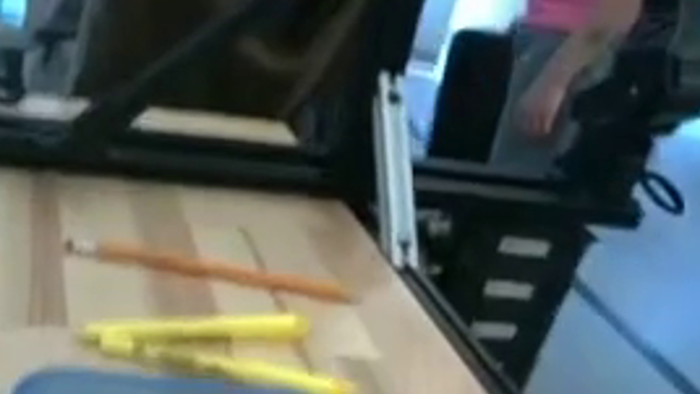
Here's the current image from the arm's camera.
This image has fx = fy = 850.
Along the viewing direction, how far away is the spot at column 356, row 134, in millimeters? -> 694 millimeters.
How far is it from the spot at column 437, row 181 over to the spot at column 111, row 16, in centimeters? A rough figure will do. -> 42 centimeters.
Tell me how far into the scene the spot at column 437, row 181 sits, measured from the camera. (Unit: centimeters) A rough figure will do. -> 75 centimeters.
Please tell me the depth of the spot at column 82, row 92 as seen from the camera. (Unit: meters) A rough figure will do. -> 0.97 meters.
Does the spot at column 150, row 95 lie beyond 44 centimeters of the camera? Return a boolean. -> True
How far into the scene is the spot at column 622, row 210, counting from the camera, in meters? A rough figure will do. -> 0.81 meters.
